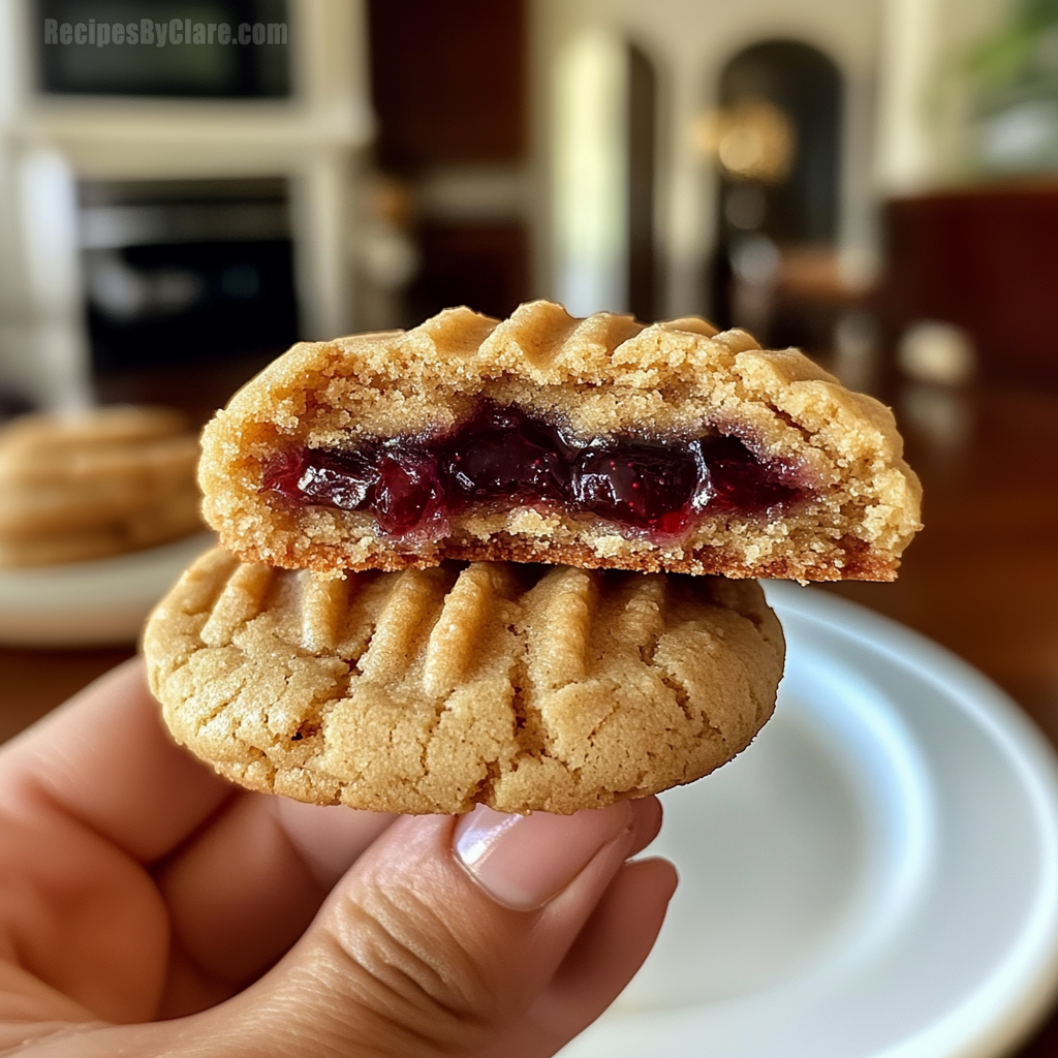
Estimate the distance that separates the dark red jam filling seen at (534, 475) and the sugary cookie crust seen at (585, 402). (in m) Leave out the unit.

0.008

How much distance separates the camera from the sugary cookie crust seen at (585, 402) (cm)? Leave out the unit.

12.9

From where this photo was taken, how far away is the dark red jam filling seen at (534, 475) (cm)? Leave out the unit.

13.1

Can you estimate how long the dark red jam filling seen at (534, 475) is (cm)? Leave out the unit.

4.8

